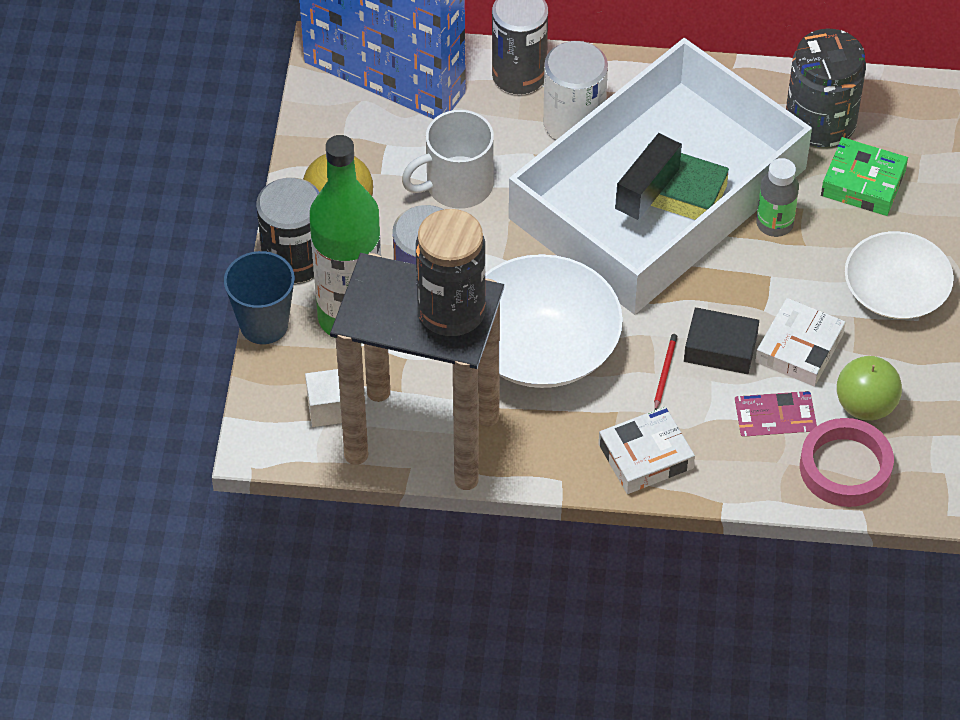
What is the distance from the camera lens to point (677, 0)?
11.796 ft

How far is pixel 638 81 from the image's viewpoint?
3.32m

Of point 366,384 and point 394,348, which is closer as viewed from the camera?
point 394,348

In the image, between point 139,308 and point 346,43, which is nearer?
point 346,43

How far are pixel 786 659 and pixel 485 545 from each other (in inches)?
17.13

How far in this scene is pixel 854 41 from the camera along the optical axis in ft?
10.77

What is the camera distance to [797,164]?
330.5 centimetres

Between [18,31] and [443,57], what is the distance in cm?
127.8

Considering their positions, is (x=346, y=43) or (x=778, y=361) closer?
(x=778, y=361)

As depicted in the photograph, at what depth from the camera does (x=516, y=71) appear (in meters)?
3.36

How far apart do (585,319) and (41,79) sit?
141.7 cm

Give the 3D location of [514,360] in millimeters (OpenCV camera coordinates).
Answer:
(39, 1, 3168)

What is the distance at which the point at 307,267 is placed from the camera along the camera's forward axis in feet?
10.54

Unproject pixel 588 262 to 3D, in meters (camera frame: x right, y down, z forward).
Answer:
(0.124, -0.111, 3.214)

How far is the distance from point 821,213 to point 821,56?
0.18 meters

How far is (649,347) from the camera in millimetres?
3184

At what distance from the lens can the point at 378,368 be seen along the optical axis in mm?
3089
